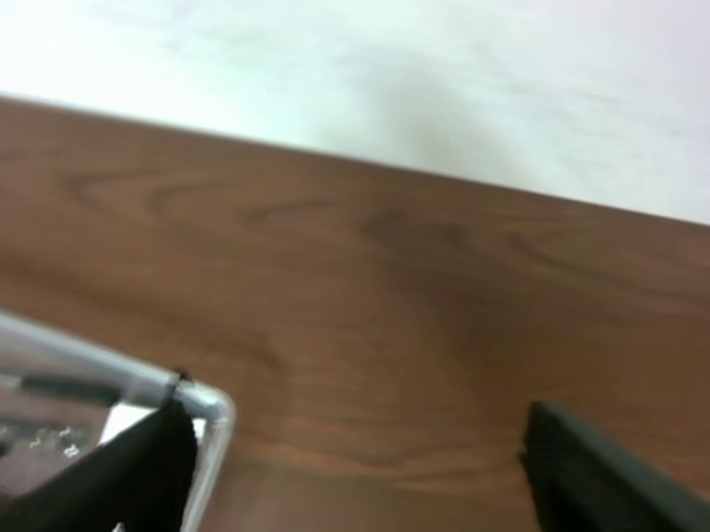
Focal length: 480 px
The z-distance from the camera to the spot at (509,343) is 494 millimeters.
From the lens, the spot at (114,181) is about 532 millimeters away.
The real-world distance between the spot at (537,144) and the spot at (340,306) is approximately 269 millimeters.
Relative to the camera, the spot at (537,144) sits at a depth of 505 millimeters.
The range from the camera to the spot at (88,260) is 486 millimeters.
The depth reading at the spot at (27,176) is 523 millimeters.
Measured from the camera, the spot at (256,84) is 487 millimeters away.
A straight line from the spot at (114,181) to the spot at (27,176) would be 93 millimeters long.
